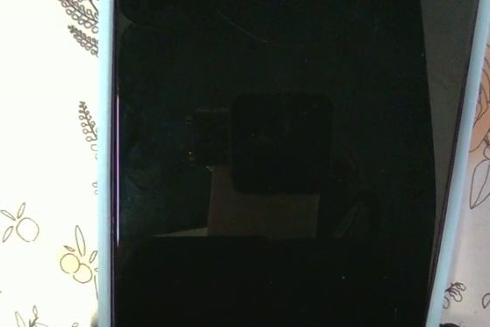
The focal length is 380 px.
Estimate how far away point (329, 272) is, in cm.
8.9
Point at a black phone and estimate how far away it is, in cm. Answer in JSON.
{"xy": [272, 154], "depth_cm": 8.5}
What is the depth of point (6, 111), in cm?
8.6
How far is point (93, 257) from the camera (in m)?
0.09
